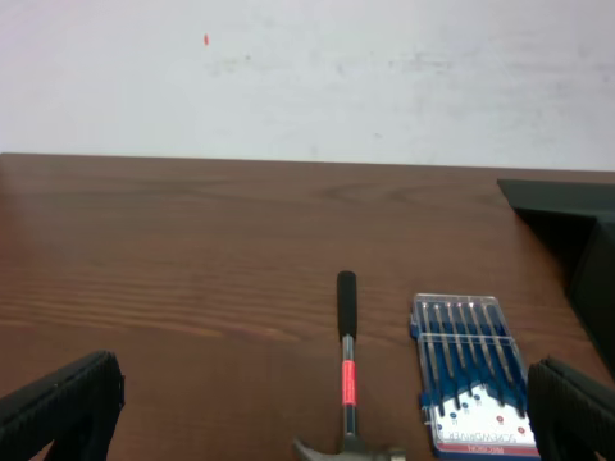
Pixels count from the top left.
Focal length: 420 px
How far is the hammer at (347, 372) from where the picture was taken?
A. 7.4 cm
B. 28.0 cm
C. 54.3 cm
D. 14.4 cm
B. 28.0 cm
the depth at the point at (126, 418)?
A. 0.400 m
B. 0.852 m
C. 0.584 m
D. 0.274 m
D. 0.274 m
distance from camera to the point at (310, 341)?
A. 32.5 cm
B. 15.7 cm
A. 32.5 cm
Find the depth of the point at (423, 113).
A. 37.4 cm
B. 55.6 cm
B. 55.6 cm
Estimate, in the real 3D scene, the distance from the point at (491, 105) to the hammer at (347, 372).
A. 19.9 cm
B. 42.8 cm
B. 42.8 cm
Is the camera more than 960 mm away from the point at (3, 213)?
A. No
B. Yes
A. No
